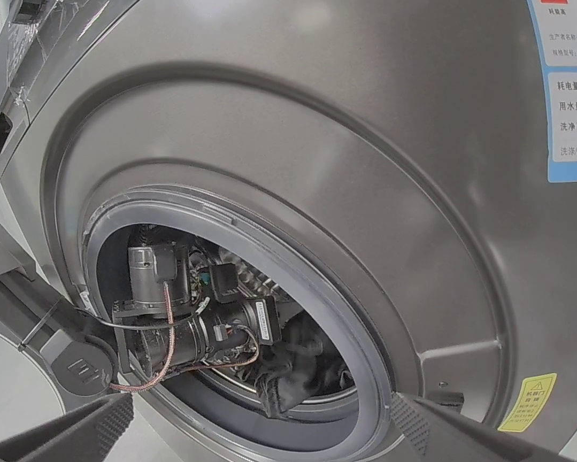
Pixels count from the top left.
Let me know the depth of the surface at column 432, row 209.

Estimated at 10.3 centimetres.

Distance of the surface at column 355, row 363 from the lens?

Roughly 15.1 centimetres.

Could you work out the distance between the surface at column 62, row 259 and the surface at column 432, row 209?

It's about 37.5 centimetres.

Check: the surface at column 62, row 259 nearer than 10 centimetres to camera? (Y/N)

N

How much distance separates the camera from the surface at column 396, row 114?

9.2 centimetres.

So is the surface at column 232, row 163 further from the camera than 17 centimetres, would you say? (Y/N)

N

